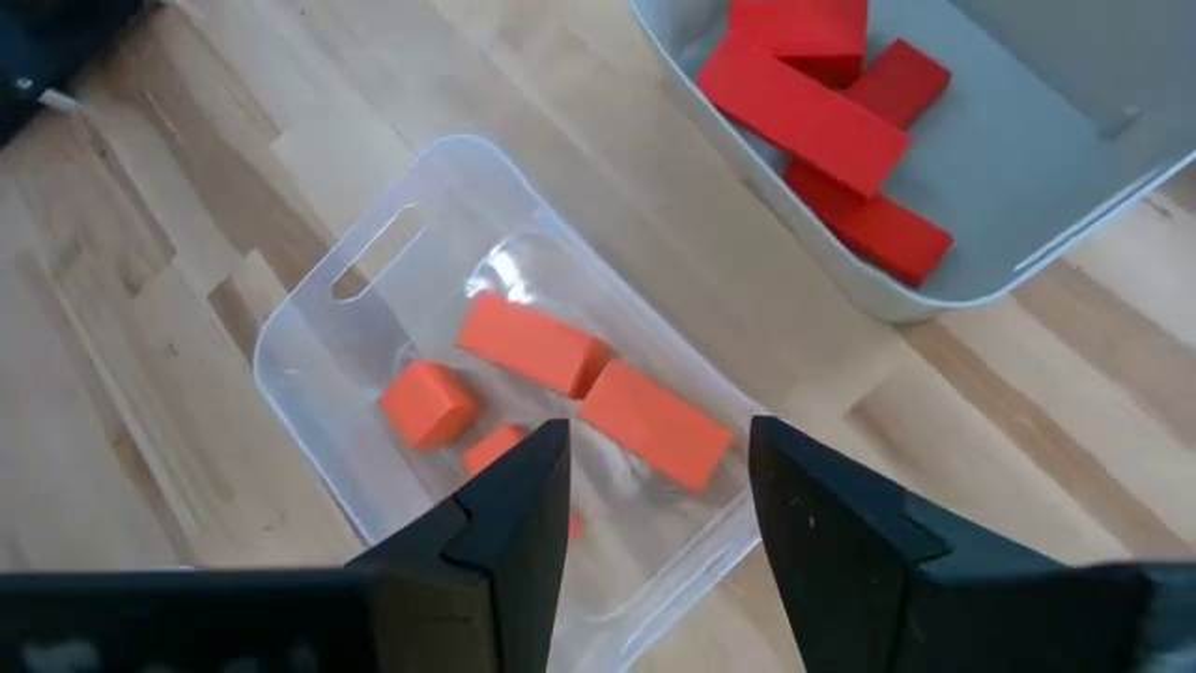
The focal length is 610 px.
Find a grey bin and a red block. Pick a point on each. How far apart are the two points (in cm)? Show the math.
Grey bin: at (1056, 131), depth ≈ 26.8 cm
Red block: at (804, 118), depth ≈ 25.6 cm
Offset in the image plane ≈ 11.7 cm
Depth offset = 26.8 - 25.6 = 1.2 cm
Total distance = sqrt(offset in the image plane^2 + depth offset^2) = sqrt(11.7^2 + 1.2^2) = 11.8 cm
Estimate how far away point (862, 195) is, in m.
0.25
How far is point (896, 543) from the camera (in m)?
0.06
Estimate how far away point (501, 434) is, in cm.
28.8
